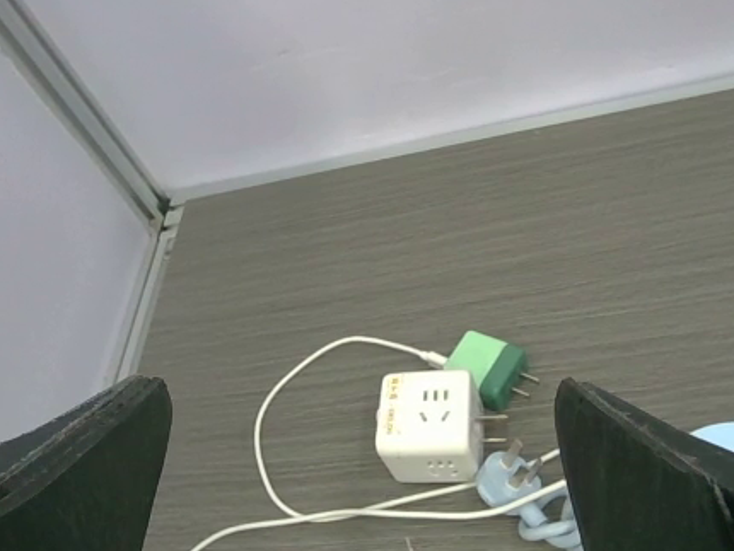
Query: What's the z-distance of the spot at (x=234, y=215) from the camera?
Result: Depth: 663 millimetres.
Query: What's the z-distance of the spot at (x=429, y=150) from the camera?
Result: Depth: 636 millimetres.
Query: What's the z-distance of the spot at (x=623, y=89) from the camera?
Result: Depth: 619 millimetres.
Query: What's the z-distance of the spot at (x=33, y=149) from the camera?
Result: Depth: 595 millimetres.
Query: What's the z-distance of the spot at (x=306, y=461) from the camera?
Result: Depth: 465 millimetres.
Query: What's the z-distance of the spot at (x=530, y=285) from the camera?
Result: Depth: 503 millimetres.
